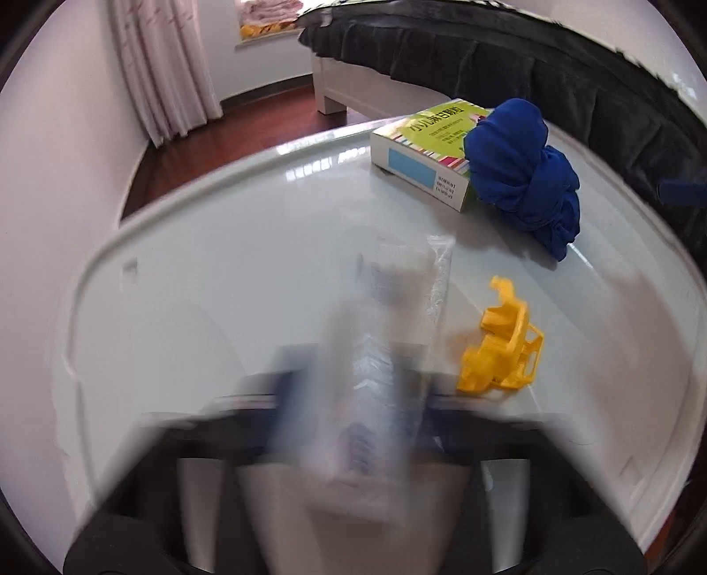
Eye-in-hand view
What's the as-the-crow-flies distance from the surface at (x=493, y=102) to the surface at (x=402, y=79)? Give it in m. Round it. 0.26
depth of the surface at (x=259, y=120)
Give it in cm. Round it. 120
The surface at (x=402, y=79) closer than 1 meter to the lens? yes
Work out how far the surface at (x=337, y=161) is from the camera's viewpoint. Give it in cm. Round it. 22
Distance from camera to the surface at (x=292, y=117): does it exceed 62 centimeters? yes
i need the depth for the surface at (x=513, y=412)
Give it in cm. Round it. 11
